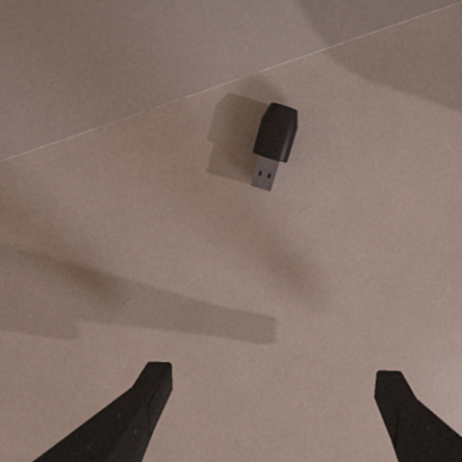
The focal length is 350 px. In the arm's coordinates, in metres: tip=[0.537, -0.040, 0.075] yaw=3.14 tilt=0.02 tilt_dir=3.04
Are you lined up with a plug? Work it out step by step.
Plug: at (273, 142)
Spot straight below the gripper: (272, 347)
Gap right in the image ≈ -0.002 m
Gap up in the image ≈ 0.088 m
Image right, in the arm's axes = (cos(yaw), sin(yaw)) = (cos(3.14), sin(3.14)) = (-1.000, 0.002)
Image up, in the arm's axes = (-sin(yaw), cos(yaw)) = (-0.002, -1.000)
Move = gap right · image right + gap up · image up = -0.002 · (-1.000, 0.002) + 0.088 · (-0.002, -1.000) = (0.002, -0.088) m
Target = tip + move = (0.537, -0.040) + (0.002, -0.088) = (0.539, -0.128) m
Length of the move = √(0.002² + (-0.088)²) = 0.088 m
Lined up (within 0.02 m)? 0.088 ≥ 0.02, so no
